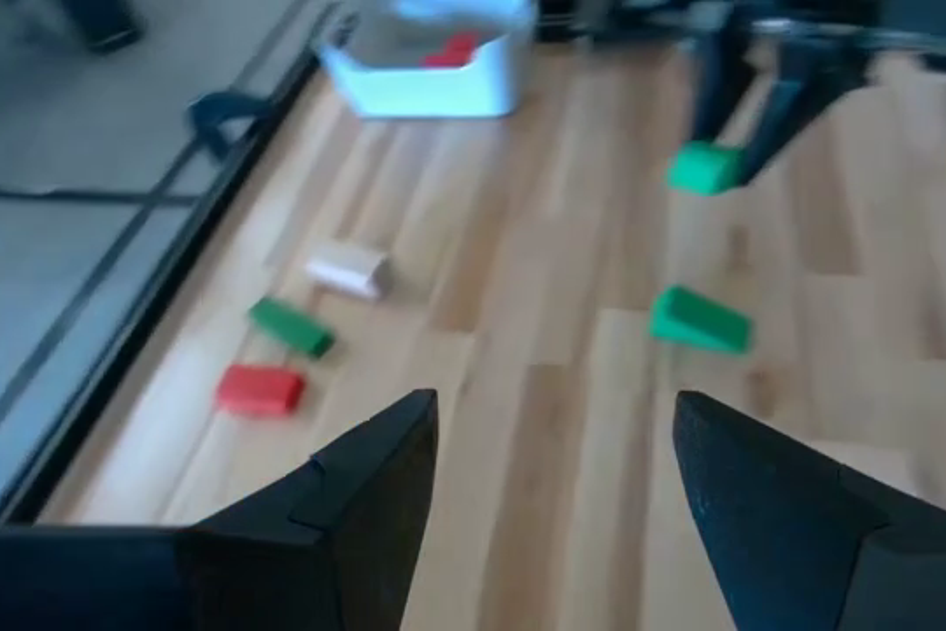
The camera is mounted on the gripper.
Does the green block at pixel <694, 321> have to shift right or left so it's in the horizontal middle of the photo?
left

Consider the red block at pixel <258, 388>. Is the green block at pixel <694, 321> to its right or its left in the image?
right

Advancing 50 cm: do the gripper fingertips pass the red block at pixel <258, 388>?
yes

